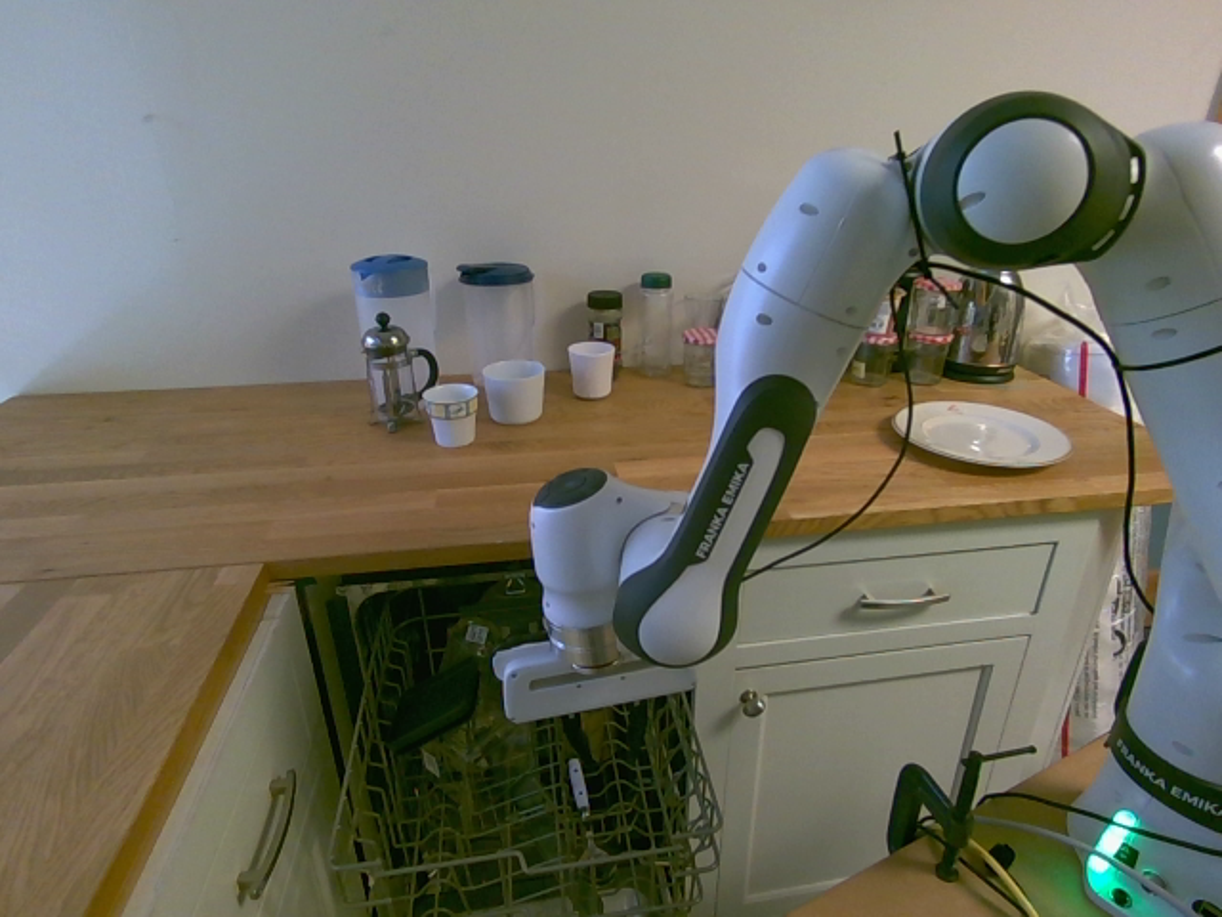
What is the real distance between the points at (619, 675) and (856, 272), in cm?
44.1
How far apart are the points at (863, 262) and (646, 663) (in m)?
0.431
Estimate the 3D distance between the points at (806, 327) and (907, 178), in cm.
12.4
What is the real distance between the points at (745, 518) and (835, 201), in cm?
23.7
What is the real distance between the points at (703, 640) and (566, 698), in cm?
22.4
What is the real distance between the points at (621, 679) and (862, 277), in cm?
44.3
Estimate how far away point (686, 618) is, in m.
0.586
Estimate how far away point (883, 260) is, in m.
0.548
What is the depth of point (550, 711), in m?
0.764
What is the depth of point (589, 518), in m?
0.654
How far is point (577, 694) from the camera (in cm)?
75.9
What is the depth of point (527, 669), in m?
0.739
